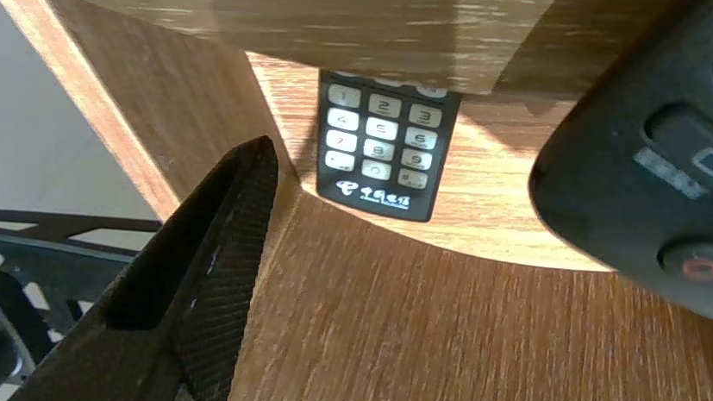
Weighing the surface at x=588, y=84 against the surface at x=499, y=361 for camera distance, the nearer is the surface at x=588, y=84.
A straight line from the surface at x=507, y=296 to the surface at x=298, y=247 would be 10 centimetres long.
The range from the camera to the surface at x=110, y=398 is 7 centimetres.
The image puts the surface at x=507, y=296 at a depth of 27 centimetres.
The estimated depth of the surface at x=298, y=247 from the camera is 26 centimetres.
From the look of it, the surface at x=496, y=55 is 7 centimetres from the camera.
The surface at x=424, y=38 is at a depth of 7 centimetres.
